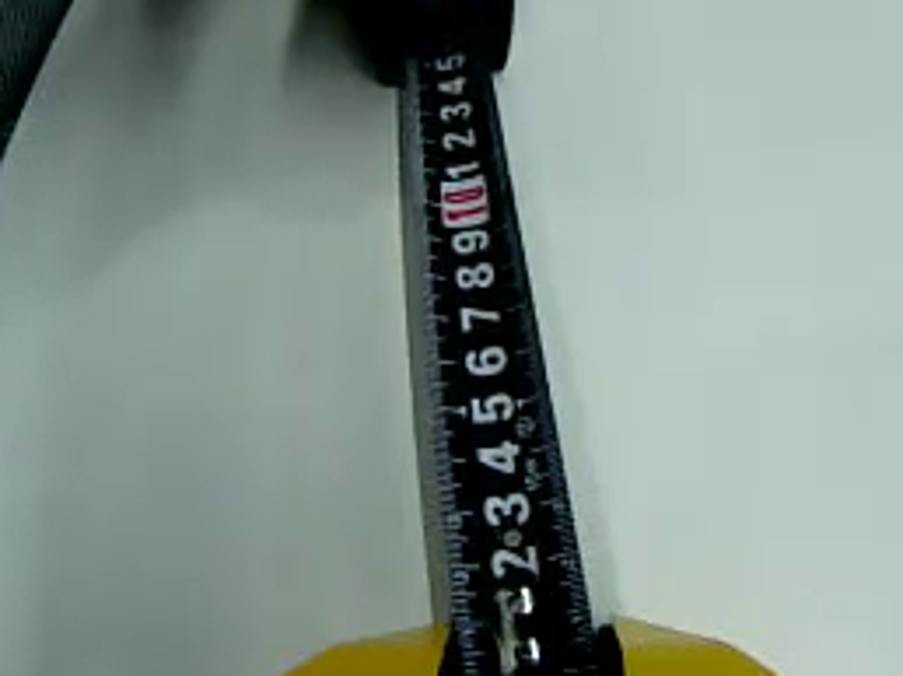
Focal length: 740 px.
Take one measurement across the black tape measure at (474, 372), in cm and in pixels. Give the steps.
Actual size ≈ 2.4 cm
Edges: (418, 383), (542, 360)
Apparent size = √((542 − 418)² + (383 − 360)²) = 126 px
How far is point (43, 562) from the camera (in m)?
0.136
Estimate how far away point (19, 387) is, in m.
0.161
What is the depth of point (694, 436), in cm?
14.7
